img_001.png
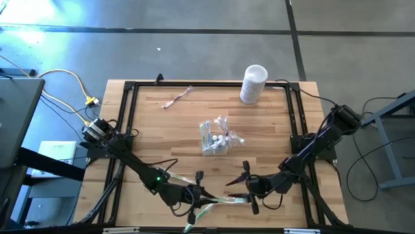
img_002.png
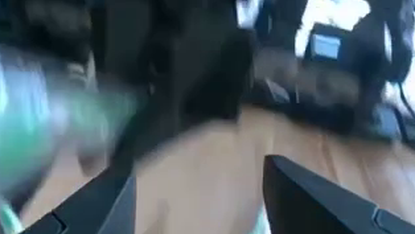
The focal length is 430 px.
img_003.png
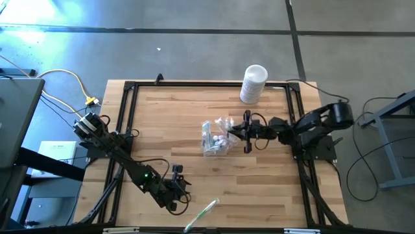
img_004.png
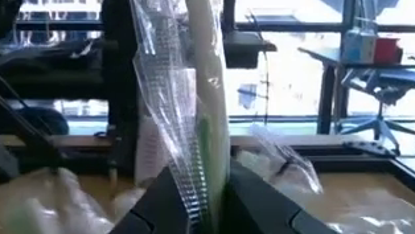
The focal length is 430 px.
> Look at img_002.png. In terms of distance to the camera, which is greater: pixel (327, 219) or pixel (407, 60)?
pixel (407, 60)
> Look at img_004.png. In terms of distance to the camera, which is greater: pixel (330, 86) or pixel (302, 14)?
pixel (302, 14)
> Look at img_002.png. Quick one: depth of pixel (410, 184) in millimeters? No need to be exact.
558
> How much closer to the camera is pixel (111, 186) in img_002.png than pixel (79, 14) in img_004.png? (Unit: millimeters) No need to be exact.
3035
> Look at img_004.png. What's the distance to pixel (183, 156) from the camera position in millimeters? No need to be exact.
90
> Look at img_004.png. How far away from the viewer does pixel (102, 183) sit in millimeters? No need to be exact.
594
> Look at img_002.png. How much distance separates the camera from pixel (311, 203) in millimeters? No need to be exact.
81
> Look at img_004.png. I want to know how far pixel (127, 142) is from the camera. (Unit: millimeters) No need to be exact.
680
